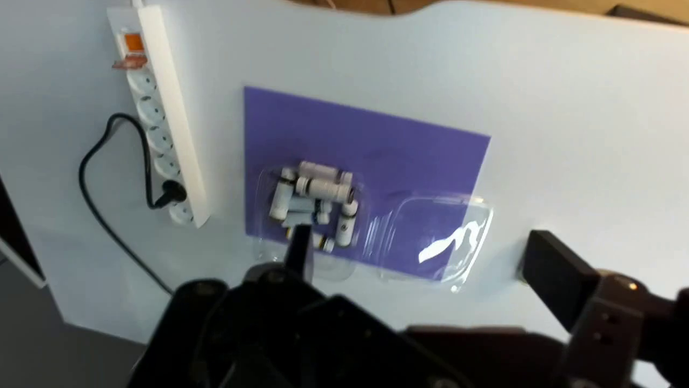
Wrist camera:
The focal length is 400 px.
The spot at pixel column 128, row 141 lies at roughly 59 centimeters from the camera.
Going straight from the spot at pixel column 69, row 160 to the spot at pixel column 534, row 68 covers 68 centimeters.
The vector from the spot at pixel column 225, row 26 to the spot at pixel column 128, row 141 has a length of 25 centimeters.
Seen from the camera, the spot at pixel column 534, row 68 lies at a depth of 42 centimeters.
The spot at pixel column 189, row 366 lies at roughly 8 centimeters from the camera.
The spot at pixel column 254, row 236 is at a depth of 65 centimeters.
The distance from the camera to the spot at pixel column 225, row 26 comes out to 46 centimeters.
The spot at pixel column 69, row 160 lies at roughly 64 centimeters from the camera.
